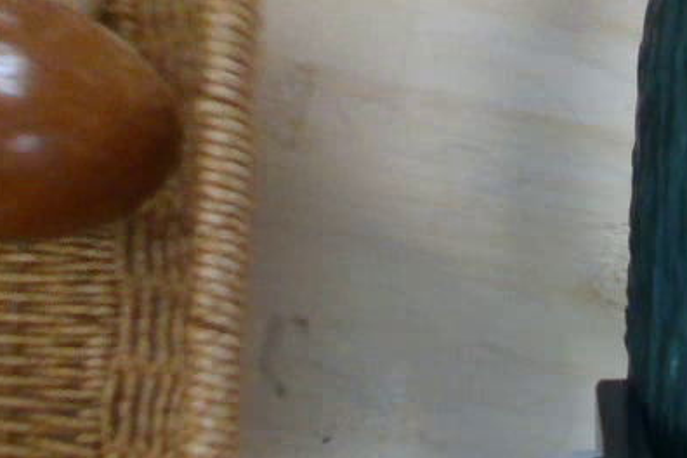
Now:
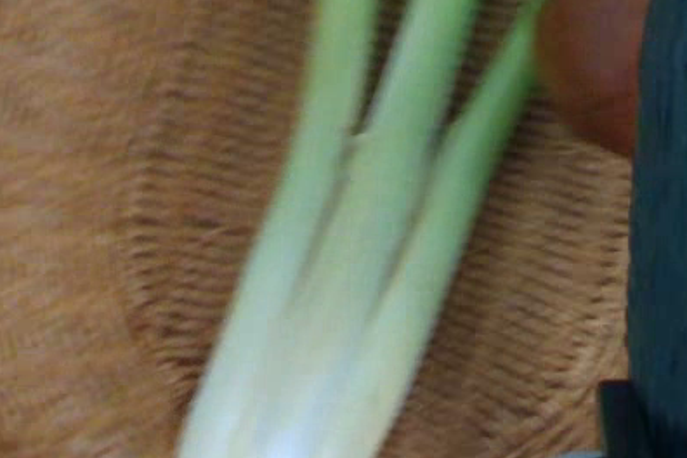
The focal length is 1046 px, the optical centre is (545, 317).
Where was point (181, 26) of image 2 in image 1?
out of view
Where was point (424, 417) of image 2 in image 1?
out of view
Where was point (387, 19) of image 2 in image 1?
out of view
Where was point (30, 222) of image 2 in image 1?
out of view
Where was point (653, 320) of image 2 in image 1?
moved
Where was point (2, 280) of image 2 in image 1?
out of view
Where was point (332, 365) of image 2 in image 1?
out of view
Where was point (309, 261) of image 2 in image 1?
out of view
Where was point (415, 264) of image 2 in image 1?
out of view
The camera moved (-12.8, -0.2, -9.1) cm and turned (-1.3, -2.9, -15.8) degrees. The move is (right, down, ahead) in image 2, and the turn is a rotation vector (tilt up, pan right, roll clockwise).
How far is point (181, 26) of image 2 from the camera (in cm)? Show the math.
Match in image 1: out of view, so can't triangulate
Depth ≈ 36.4 cm
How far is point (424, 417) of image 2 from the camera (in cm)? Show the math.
Match in image 1: out of view, so can't triangulate
Depth ≈ 36.4 cm
